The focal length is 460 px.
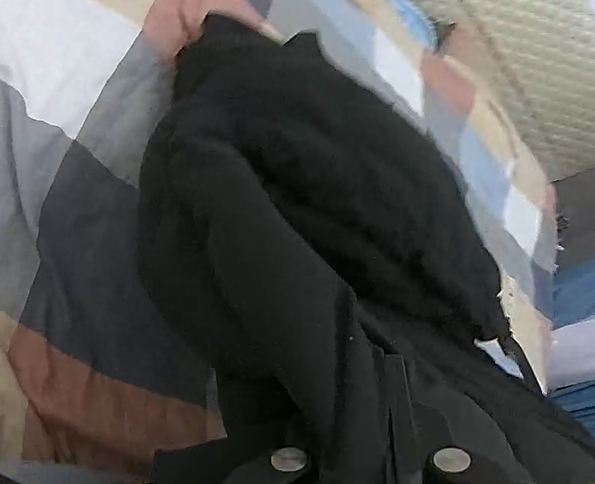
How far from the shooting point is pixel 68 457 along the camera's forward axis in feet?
0.860

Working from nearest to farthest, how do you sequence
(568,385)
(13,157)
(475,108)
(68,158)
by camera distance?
1. (13,157)
2. (68,158)
3. (475,108)
4. (568,385)

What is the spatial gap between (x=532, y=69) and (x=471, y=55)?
25.5 cm

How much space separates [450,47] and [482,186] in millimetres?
417

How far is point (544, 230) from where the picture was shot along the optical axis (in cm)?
132.8

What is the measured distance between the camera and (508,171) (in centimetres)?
121.8

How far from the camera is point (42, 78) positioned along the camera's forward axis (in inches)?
13.10

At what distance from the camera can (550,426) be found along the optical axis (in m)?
0.204

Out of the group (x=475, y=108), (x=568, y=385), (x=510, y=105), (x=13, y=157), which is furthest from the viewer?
(x=568, y=385)

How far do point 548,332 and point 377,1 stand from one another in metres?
1.054

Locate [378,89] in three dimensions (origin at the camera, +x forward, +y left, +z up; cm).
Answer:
(84.0, -14.8, 29.0)

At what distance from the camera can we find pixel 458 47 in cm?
119.7

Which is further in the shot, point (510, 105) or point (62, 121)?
point (510, 105)

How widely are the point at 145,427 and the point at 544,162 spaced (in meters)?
1.665

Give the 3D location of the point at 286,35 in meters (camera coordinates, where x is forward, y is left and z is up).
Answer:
(0.661, 0.025, 0.313)

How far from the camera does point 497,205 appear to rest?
1.190m

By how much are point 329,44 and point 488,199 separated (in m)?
0.649

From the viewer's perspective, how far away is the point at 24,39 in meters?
0.324

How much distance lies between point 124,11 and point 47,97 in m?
0.154

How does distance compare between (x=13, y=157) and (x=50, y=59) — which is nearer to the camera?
(x=13, y=157)

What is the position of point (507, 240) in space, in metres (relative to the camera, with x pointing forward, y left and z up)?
(1.169, -0.567, 0.005)

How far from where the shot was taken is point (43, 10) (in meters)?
0.346

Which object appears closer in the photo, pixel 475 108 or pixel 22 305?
pixel 22 305
